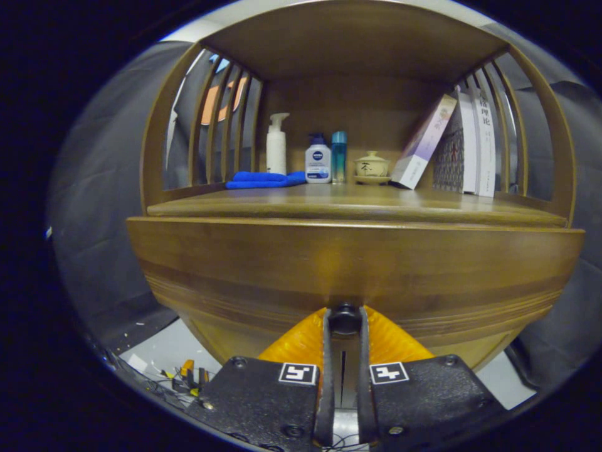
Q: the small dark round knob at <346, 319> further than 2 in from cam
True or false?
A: True.
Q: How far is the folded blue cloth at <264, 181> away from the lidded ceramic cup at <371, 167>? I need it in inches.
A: Approx. 8.5 in.
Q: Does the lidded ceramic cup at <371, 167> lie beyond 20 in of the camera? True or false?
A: False.
